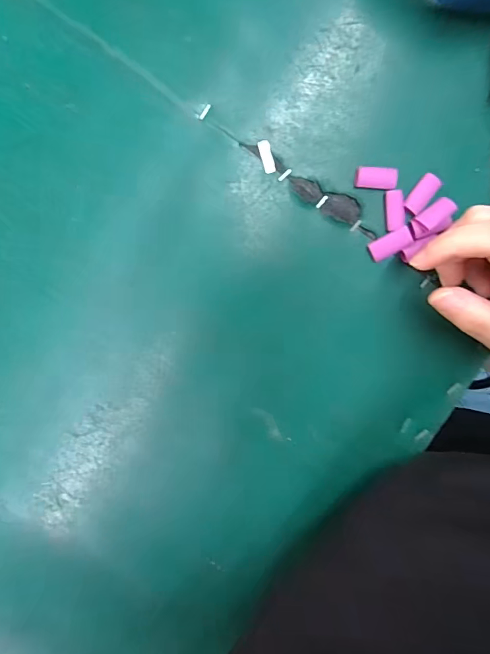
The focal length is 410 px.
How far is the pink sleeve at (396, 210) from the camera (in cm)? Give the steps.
Opposite edges: (394, 189), (396, 230)
True size ≈ 2.6 cm
Size in pixels = √((396 − 394)² + (230 − 189)²) = 41 px
Distance from the camera = focal length × true size ÷ size in pixels = 410 × 2.6 ÷ 41 = 26.0 cm
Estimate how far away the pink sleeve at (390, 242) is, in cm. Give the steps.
Opposite edges: (370, 254), (411, 233)
True size ≈ 3.0 cm
Size in pixels = √((411 − 370)² + (254 − 233)²) = 46 px
Distance from the camera = focal length × true size ÷ size in pixels = 410 × 3.0 ÷ 46 = 26.7 cm
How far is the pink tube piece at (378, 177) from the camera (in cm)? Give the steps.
Opposite edges: (355, 176), (398, 180)
True size ≈ 2.7 cm
Size in pixels = √((398 − 355)² + (180 − 176)²) = 43 px
Distance from the camera = focal length × true size ÷ size in pixels = 410 × 2.7 ÷ 43 = 25.7 cm
